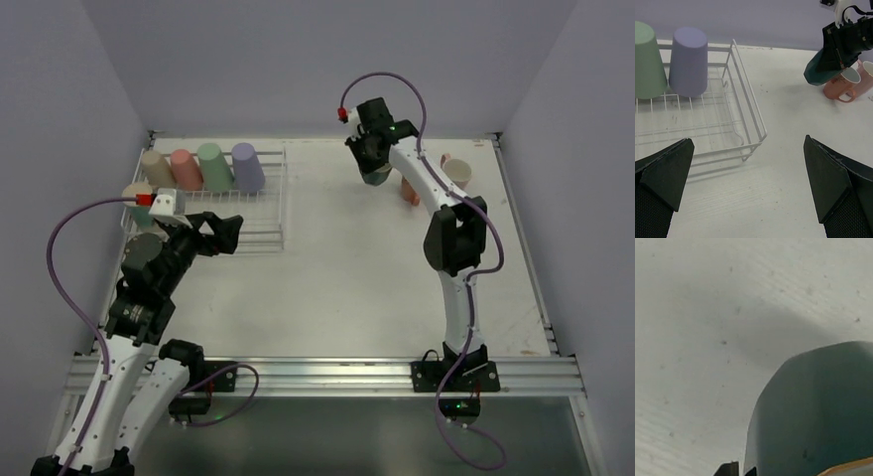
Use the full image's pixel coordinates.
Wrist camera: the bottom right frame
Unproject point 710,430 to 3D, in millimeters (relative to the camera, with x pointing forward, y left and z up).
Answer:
(271, 26, -44)

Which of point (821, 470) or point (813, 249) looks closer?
point (821, 470)

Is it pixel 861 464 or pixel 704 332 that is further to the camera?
pixel 704 332

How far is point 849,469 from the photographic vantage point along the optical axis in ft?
0.29

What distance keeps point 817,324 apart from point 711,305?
0.06 m

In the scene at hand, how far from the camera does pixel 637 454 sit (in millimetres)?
269

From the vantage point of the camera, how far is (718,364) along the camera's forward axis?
0.27 metres

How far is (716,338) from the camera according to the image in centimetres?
26.2

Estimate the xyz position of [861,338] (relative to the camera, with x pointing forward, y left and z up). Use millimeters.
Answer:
(271, -63, 10)

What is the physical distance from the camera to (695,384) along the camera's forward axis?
0.27m

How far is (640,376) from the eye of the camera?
261 mm

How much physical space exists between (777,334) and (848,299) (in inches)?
1.78

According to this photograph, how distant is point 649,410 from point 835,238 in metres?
0.14

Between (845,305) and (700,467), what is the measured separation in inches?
5.11

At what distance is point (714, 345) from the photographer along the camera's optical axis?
10.35 inches

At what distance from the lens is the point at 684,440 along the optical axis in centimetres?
27.0
